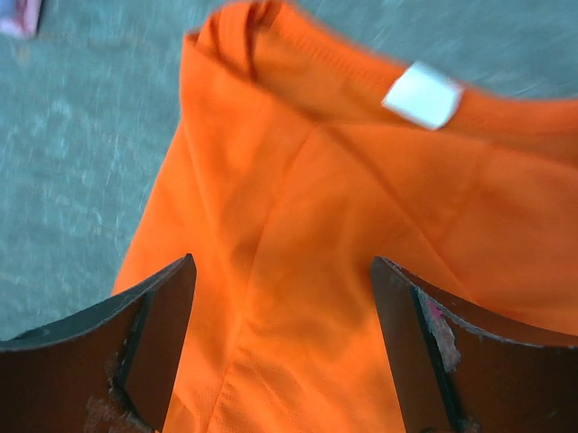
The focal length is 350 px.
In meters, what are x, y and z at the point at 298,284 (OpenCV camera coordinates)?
(0.005, 0.031, 0.164)

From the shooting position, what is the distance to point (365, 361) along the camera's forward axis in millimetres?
155

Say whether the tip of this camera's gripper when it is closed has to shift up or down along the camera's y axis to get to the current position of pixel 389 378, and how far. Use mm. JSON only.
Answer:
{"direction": "down", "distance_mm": 49}

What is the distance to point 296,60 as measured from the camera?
6.68 inches

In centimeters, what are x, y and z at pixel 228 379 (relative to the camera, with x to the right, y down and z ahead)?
(-3.0, 8.3, 17.9)

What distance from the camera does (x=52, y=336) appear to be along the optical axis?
7.1 centimetres

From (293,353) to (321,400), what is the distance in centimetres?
2.5

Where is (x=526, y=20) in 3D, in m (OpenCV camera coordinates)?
(0.094, -0.077, 0.137)

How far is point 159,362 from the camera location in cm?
10.8

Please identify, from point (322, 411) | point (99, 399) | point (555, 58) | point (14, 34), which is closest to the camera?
point (99, 399)

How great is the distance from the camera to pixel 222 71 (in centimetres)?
17.4

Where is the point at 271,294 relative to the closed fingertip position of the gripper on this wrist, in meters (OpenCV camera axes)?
(-0.006, 0.016, 0.019)

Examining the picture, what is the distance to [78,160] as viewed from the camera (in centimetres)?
24.1

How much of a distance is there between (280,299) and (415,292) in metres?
0.078

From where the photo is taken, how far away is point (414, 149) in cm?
14.8

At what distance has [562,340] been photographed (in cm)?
6.4

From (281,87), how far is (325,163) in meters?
0.046

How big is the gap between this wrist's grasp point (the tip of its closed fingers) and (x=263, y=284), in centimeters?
2.5

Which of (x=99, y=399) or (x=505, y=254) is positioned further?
(x=505, y=254)

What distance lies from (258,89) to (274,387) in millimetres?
145

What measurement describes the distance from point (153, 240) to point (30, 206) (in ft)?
0.444

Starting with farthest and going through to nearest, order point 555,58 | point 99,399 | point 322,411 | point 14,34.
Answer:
point 14,34 > point 322,411 > point 555,58 > point 99,399

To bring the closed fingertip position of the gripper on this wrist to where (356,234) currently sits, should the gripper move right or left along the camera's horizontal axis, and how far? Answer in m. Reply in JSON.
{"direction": "right", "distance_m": 0.032}

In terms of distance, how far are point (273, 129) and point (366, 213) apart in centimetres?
5.9

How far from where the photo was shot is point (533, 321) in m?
0.136

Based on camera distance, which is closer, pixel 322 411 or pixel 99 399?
pixel 99 399

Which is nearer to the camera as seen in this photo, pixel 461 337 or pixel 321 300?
pixel 461 337
